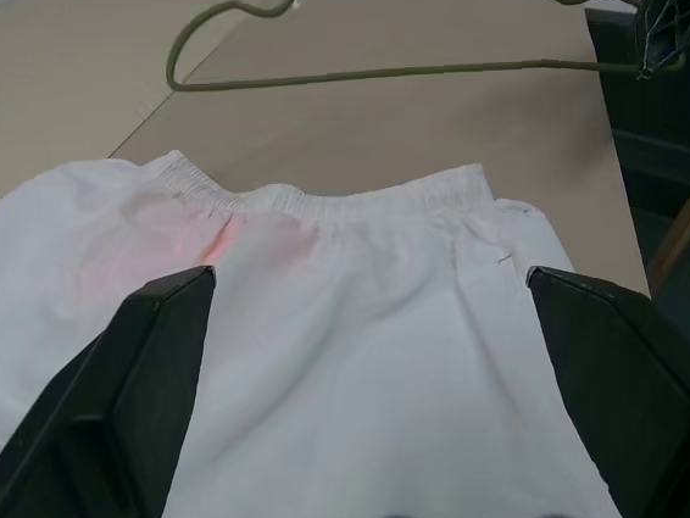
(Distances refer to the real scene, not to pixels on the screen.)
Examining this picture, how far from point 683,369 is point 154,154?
14.91 inches

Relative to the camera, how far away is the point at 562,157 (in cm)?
34.5

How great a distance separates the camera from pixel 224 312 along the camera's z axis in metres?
0.232

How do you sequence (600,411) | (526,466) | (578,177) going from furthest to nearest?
(578,177), (526,466), (600,411)

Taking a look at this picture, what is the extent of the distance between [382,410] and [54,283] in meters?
0.197

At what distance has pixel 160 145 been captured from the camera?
382 mm

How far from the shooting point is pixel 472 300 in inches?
9.78

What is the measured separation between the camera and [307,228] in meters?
0.285

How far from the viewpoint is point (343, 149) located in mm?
363

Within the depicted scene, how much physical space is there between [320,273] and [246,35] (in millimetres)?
385

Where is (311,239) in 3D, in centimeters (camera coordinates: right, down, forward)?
(-1.9, -1.2, 27.8)

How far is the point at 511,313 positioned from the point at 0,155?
1.344 ft

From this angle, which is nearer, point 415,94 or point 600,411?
point 600,411

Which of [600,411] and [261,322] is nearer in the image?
[600,411]

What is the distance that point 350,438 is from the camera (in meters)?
0.203

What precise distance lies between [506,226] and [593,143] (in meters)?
0.136

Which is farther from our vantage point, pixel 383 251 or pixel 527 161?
pixel 527 161

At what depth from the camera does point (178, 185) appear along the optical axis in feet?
1.022

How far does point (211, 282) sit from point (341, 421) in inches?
5.01

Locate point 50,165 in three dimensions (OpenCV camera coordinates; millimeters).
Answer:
(-234, -75, 371)

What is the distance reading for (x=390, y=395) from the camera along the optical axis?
0.709 ft

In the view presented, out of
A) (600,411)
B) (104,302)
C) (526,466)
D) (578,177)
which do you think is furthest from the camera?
(578,177)

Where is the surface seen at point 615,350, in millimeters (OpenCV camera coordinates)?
(42, 14, 76)
